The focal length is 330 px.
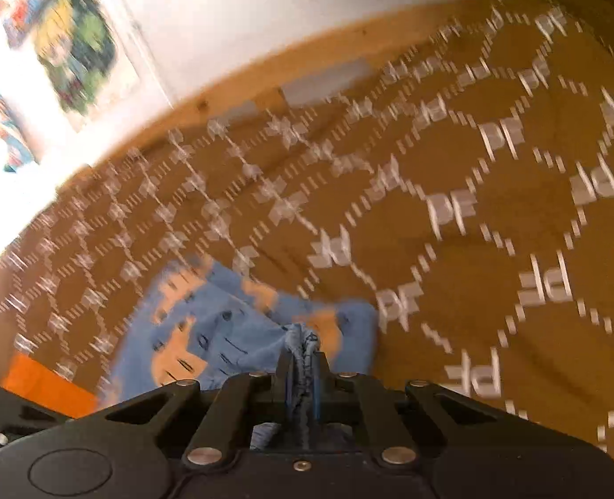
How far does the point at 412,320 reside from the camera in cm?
21.0

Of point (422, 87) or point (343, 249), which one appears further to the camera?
point (422, 87)

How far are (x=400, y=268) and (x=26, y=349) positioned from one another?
1.702ft

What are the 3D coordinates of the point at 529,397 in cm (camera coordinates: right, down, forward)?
(11.6, 7.3, 13.1)

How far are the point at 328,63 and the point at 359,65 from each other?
47mm

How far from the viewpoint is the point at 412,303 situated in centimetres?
21.5

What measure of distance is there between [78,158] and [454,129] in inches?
34.69

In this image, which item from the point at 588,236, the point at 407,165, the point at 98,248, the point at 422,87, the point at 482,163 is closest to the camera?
the point at 588,236

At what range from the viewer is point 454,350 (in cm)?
17.9

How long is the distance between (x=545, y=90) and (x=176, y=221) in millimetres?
480

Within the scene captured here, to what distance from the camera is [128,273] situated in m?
0.43

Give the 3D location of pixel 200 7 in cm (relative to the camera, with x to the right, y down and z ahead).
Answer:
(-19.1, -44.8, 46.7)

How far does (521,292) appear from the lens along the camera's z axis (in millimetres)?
166

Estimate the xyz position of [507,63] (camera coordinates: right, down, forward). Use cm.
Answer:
(18.3, -17.6, 23.1)

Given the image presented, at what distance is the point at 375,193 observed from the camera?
10.69 inches

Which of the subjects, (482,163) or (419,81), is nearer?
(482,163)

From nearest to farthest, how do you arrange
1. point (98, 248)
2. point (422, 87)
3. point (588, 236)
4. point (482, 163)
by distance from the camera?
point (588, 236), point (482, 163), point (422, 87), point (98, 248)

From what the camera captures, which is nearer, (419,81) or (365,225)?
(365,225)

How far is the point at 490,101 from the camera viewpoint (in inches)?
9.03

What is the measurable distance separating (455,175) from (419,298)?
9.3 centimetres

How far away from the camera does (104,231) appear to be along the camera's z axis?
48.1cm

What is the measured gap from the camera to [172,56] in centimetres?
53.2
